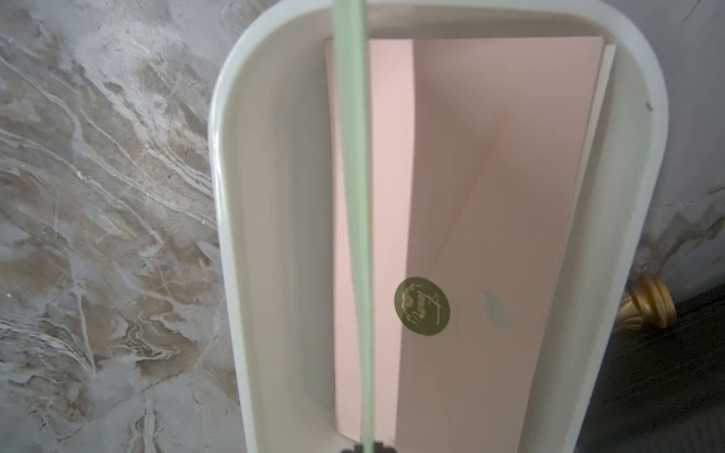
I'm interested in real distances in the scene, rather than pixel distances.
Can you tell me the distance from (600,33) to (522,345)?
0.381 feet

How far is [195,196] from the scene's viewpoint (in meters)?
0.21

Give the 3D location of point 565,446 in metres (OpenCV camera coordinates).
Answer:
(0.101, 0.102, 0.189)

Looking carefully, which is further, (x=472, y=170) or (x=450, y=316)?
(x=450, y=316)

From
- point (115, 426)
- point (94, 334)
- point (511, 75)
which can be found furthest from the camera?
point (115, 426)

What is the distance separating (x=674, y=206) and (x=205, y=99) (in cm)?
25.6

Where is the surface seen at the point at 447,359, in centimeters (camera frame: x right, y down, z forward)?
(4.2, 6.1, 18.9)

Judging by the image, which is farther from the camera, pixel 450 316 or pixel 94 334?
pixel 94 334

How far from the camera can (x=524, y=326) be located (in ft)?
0.55

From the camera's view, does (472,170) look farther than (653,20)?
No

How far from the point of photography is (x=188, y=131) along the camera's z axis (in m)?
0.20

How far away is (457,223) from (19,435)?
329mm

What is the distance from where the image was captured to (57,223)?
8.66 inches

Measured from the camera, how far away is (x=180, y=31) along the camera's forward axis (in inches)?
7.41

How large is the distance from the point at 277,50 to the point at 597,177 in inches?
5.18

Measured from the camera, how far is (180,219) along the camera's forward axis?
219mm

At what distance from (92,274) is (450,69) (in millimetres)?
222

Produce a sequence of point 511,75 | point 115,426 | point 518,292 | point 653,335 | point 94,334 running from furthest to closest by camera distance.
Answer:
point 115,426 → point 94,334 → point 653,335 → point 518,292 → point 511,75

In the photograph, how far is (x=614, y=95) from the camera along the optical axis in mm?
142

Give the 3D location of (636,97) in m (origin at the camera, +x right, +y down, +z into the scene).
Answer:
(0.096, -0.042, 0.138)

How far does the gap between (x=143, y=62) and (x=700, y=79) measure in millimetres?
270

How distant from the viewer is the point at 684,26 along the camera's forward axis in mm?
187

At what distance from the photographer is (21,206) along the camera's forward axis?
217mm
